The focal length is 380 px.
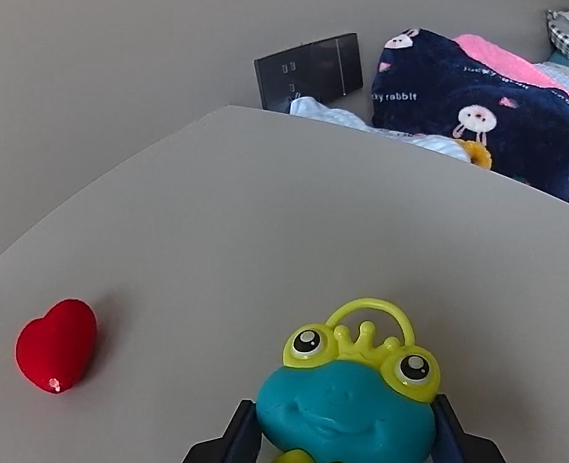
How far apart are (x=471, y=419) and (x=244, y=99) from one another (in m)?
0.39

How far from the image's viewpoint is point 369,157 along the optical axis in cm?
25.0

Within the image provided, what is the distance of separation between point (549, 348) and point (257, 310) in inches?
4.85

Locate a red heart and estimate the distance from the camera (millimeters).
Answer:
[58,343], 144 millimeters

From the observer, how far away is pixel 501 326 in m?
0.13

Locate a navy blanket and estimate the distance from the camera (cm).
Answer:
(487,106), 36.0 cm

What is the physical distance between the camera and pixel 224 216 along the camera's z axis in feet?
0.74

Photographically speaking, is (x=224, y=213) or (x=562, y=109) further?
(x=562, y=109)

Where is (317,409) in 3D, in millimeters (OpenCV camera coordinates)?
(8, 45, 90)

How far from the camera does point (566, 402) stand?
0.10 m

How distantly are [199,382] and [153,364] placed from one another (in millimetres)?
26

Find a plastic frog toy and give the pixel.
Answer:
(344, 423)

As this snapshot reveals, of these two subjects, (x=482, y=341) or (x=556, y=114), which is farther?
(x=556, y=114)

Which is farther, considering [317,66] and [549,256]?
[317,66]

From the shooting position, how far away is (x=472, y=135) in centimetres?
36.2

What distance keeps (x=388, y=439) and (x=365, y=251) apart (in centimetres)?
10.6

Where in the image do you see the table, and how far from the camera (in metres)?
(282,218), 0.212 metres

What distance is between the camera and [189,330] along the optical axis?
161 mm

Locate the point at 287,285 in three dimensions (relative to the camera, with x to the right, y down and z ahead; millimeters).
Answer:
(1, 24, 171)

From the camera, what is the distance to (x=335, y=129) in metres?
0.29

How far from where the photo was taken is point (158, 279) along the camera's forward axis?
193mm
